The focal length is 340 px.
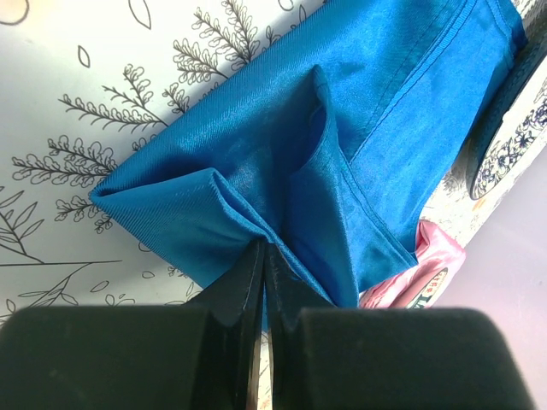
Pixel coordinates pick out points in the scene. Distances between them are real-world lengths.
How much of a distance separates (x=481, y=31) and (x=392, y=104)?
9.9cm

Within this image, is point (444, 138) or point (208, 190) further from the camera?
point (444, 138)

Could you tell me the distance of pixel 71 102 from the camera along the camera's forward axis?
0.080 meters

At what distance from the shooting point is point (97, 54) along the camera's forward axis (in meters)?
0.078

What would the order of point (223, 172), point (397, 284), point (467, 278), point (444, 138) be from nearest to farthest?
point (223, 172)
point (444, 138)
point (397, 284)
point (467, 278)

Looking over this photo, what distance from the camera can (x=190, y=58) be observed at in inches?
3.68

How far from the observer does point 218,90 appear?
0.103 metres

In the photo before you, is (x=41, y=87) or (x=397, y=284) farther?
(x=397, y=284)

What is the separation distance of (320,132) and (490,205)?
678 mm

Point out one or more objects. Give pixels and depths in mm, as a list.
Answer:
- patterned table (68, 102): 80 mm
- napkin (342, 128): 153 mm

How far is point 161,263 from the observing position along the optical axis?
13.2 cm

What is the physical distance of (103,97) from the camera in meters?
0.084

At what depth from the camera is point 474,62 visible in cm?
21.5

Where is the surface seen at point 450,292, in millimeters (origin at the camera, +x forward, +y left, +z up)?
(793, -439, -202)

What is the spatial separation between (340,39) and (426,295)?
1.822ft

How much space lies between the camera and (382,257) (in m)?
0.280

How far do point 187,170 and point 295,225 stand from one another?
2.66 inches

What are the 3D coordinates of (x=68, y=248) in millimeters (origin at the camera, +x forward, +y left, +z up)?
(101, 60, -12)
